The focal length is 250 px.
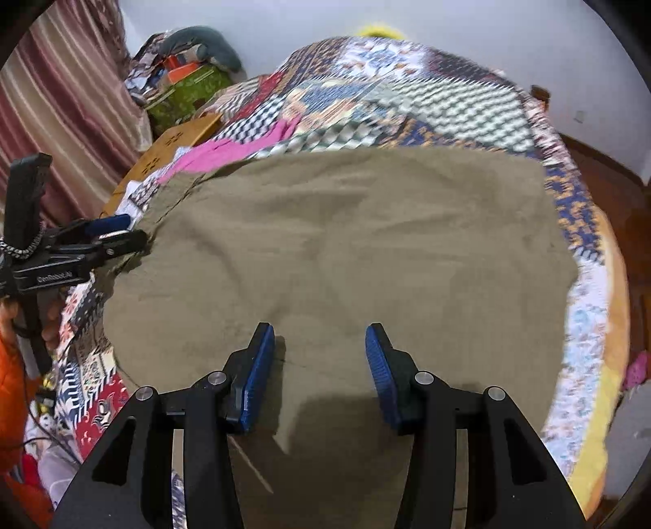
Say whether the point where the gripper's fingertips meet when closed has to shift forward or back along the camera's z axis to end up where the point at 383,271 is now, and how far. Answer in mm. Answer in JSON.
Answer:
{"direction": "forward", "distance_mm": 20}

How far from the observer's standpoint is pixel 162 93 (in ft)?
3.312

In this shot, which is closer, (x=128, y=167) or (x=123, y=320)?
(x=123, y=320)

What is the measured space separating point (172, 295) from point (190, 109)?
1522 mm

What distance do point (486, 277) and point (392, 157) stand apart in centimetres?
13.4

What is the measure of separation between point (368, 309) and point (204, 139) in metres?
0.747

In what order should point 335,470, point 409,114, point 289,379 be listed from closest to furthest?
point 335,470 → point 289,379 → point 409,114

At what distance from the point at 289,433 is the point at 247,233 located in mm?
136

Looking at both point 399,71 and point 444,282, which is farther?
point 399,71

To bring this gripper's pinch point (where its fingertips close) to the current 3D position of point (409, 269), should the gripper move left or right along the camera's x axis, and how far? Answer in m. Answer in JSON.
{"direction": "right", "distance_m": 0.054}

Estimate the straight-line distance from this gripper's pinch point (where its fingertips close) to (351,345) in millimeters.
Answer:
17

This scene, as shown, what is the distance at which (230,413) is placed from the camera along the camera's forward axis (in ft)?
0.210

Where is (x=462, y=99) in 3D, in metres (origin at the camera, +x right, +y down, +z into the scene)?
(0.237, -0.279, 0.291)

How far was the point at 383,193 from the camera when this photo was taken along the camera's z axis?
18.7 cm

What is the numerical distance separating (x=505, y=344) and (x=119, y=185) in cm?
101.8

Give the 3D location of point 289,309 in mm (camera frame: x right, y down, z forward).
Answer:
(-16, 22, 140)

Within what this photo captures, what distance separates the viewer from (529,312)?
11.4 centimetres

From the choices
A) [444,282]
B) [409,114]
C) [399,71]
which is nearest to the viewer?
[444,282]

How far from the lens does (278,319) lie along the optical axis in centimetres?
13.7

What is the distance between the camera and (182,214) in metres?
0.198

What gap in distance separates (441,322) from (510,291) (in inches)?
2.23

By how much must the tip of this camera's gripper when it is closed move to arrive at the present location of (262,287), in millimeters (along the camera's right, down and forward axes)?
(-35, -26, 21)

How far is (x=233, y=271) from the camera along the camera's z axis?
0.522 feet

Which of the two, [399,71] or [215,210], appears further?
[399,71]

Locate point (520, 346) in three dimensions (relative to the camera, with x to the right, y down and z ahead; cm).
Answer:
(11.6, 4.4, 10.5)

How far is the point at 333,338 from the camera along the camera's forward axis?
0.129 metres

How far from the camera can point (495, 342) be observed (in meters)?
0.111
